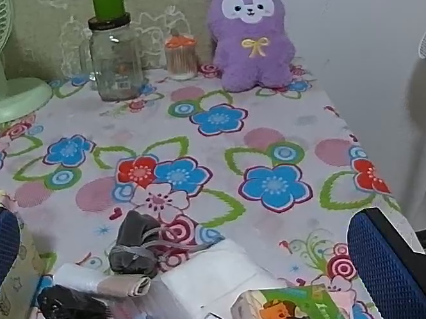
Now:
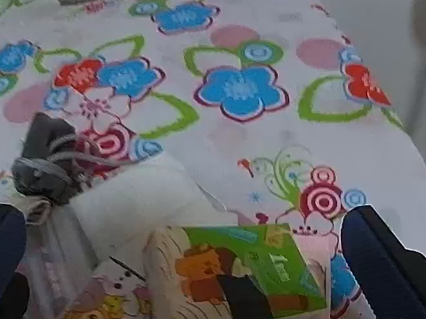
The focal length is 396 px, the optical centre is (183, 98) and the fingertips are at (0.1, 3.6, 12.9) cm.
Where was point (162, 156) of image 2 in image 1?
[226, 242]
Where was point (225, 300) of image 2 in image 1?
out of view
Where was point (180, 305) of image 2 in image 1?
out of view
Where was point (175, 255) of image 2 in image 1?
[259, 307]
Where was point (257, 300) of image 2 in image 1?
out of view
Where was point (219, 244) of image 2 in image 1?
[284, 299]
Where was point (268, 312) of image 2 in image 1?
out of view
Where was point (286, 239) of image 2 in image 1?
[323, 294]
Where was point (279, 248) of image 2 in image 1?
[321, 299]
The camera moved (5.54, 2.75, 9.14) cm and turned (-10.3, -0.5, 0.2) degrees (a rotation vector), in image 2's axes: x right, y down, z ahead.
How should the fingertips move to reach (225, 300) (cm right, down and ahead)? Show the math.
In image 1: out of view, so can't triangulate
Depth: about 13.9 cm
Right of the camera: about 1.6 cm
Down from the camera: about 7.9 cm
From the fingertips = (right, down, depth) - fingertips = (1.6, 7.9, 13.9) - (0.1, 3.6, 12.9) = (1.5, 4.3, 1.0) cm
Would the fingertips close on that exact spot? no
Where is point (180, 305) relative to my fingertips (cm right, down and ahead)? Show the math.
In image 1: out of view, so can't triangulate
Depth: about 13.5 cm
Right of the camera: about -0.1 cm
Down from the camera: about 7.9 cm
From the fingertips = (right, down, depth) - fingertips = (-0.1, 7.9, 13.5) - (0.1, 3.6, 12.9) = (-0.2, 4.3, 0.6) cm
Would the fingertips close on that exact spot? no
